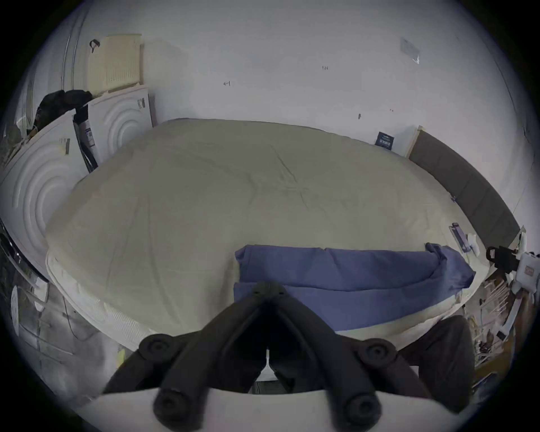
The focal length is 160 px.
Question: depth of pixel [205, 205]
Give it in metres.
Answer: Roughly 0.316 m.

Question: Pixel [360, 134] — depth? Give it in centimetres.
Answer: Roughly 102.3 cm.

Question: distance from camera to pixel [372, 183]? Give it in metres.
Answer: Roughly 0.489 m.

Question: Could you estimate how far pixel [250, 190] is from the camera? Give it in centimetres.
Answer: Roughly 36.3 cm.

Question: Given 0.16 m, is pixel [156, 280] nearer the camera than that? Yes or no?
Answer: No.

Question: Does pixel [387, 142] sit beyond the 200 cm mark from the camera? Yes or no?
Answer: No.

